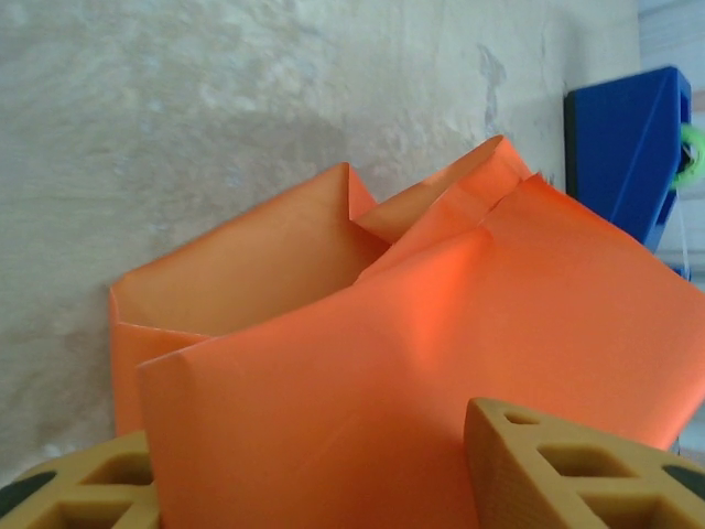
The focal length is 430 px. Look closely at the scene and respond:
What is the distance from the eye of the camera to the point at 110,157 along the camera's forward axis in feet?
0.34

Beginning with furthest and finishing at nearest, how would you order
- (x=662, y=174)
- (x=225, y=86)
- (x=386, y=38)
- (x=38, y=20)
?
(x=662, y=174)
(x=386, y=38)
(x=225, y=86)
(x=38, y=20)

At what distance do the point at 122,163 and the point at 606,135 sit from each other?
0.31 metres

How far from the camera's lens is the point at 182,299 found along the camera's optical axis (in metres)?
0.11

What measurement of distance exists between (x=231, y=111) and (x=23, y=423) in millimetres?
94

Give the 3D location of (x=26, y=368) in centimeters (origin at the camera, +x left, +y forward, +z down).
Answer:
(7.0, 9.2, 2.3)

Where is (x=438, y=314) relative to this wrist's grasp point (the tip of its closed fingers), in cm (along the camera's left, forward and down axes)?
(-1.9, 0.0, -2.3)

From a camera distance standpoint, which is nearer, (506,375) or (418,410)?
(418,410)

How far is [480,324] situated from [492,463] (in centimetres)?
3.6

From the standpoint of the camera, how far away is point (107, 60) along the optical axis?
4.07 inches

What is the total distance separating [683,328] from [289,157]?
0.12 metres

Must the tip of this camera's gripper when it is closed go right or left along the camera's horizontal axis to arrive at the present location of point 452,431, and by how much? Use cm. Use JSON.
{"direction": "right", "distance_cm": 1.9}

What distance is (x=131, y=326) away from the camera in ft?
0.34

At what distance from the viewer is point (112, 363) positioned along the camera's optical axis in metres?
0.10

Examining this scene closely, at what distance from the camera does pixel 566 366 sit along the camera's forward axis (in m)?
0.11

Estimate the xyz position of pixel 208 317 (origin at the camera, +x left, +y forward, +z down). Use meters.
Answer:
(0.037, 0.115, 0.015)

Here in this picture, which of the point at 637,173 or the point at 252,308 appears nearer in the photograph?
the point at 252,308

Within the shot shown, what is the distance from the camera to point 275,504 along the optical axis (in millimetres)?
59

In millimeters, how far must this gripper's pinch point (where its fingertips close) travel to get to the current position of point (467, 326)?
34

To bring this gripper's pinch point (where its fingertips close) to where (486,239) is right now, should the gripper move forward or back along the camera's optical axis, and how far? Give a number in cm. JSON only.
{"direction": "forward", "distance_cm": 2.8}

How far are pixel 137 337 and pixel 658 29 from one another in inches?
26.91

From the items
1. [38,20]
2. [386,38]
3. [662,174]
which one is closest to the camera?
[38,20]

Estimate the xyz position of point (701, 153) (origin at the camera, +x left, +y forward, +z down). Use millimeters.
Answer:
(-236, 284, -72)

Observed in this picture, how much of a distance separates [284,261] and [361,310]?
0.06m

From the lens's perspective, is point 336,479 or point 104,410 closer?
point 336,479

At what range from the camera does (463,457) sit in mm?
82

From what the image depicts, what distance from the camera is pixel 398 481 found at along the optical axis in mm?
72
